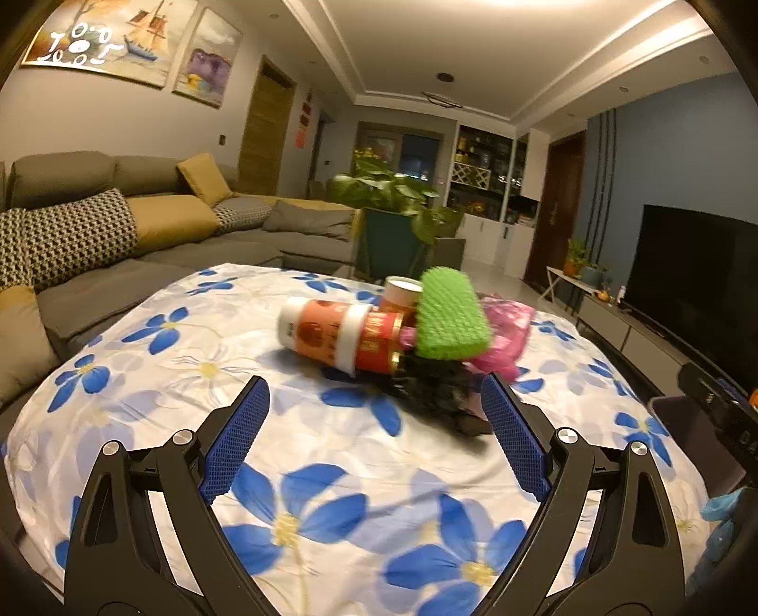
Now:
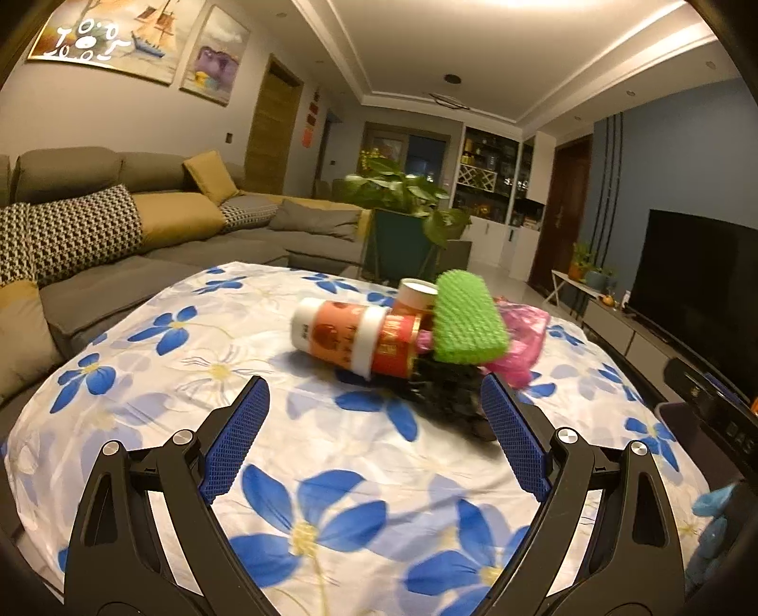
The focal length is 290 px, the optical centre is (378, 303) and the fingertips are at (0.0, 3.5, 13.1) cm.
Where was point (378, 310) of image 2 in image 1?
[361, 307]
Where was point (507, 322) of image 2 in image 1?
[490, 318]
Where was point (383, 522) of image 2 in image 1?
[362, 515]
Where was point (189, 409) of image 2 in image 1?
[179, 405]
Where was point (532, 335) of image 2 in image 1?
[515, 330]
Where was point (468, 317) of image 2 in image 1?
[450, 313]
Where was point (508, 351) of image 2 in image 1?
[491, 347]
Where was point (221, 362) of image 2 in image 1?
[210, 360]
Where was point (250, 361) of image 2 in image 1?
[238, 359]
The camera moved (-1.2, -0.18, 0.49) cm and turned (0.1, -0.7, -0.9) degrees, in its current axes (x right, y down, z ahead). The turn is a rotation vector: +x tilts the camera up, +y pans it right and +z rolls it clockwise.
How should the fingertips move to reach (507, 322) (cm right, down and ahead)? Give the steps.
Match in image 1: (490, 318)
Lens distortion: too large to triangulate
Estimated depth ≈ 25.8 cm
Right of the camera ≈ 12.4 cm
Down from the camera ≈ 1.9 cm
Offset = (right, down, depth) − fingertips = (12.4, 1.9, 25.8) − (0.0, 3.5, 13.1) = (12.4, -1.6, 12.7) cm
Would closing now pinch that exact spot? no
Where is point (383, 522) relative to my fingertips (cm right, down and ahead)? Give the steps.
Match in image 1: (362, 515)
Lens distortion: too large to triangulate
Estimated depth ≈ 13.6 cm
Right of the camera ≈ 0.3 cm
Down from the camera ≈ 13.1 cm
Offset = (right, down, depth) − fingertips = (0.3, 13.1, 13.6) − (0.0, 3.5, 13.1) = (0.3, 9.6, 0.5) cm
Would closing now pinch that exact spot? no
